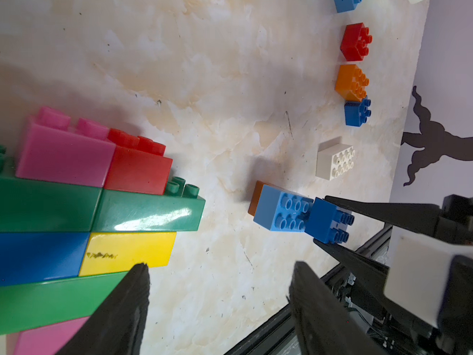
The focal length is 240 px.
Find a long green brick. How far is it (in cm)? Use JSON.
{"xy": [18, 307], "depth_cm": 9.3}
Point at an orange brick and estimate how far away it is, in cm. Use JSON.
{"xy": [352, 81], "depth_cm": 30.0}
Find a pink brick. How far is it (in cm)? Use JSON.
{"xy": [63, 154], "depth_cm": 9.4}
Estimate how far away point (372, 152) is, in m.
0.461
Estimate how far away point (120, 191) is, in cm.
11.2
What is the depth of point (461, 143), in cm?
56.8
